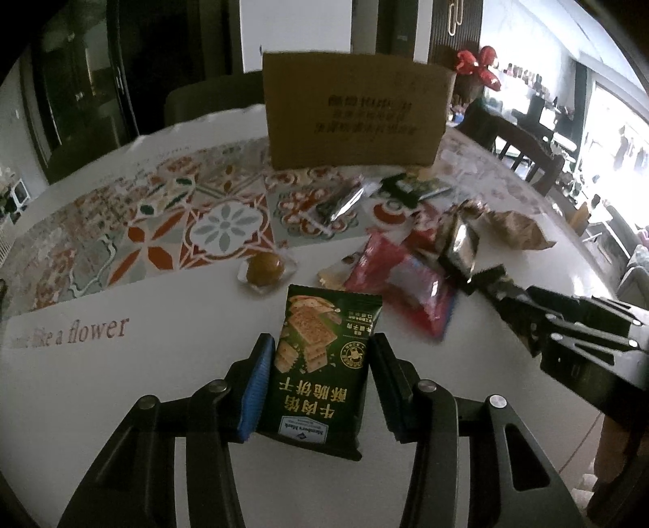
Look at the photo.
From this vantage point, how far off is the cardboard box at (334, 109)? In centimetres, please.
23cm, roughly.
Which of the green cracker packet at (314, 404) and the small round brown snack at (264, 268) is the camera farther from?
The small round brown snack is further.
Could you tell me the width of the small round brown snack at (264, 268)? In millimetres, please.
Roughly 26mm.
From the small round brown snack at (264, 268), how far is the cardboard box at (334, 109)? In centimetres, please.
About 20cm.
